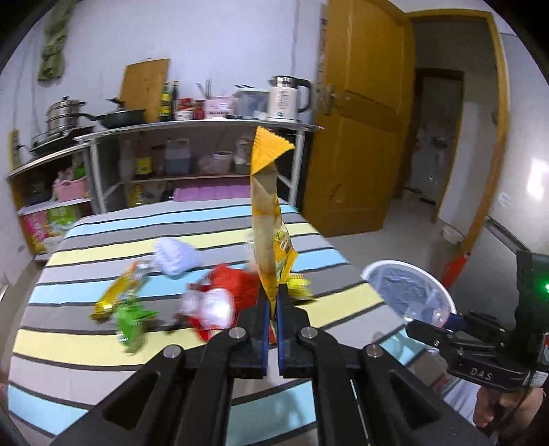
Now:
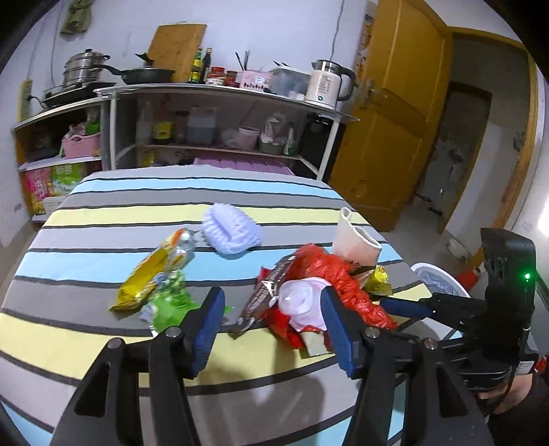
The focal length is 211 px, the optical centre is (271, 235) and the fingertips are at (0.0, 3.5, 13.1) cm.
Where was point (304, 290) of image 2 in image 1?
[210, 299]
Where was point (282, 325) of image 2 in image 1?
[197, 326]
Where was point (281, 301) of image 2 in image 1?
[197, 308]
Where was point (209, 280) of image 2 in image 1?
[159, 296]
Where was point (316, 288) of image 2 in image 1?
[220, 297]
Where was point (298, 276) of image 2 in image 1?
[209, 288]
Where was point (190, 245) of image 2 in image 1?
[145, 271]
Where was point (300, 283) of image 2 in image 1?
[208, 294]
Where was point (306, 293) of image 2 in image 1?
[212, 301]
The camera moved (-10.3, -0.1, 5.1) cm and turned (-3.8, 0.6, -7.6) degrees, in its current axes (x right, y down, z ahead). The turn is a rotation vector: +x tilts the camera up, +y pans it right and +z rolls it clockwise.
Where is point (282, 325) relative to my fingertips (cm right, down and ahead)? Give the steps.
Match in image 1: (197, 326)
Lens distortion: too large to triangulate
Depth by eye ≈ 15.8 cm
Right of the camera ≈ 0.9 cm
Down from the camera ≈ 7.2 cm
From the fingertips = (right, down, depth) - fingertips = (0.9, 7.2, 15.8) - (0.0, 3.5, 13.1) = (0.9, 3.7, 2.7) cm
Between the fingers? no
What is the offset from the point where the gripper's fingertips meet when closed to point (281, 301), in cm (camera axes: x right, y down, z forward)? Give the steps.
Match in image 1: (197, 308)
Lens distortion: too large to triangulate
Depth by eye ≈ 15.5 cm
Right of the camera ≈ 0.8 cm
Down from the camera ≈ 5.0 cm
From the fingertips = (right, down, depth) - fingertips = (0.8, 5.0, 15.5) - (0.0, 3.5, 13.1) = (0.8, 1.5, 2.4) cm
Between the fingers? no
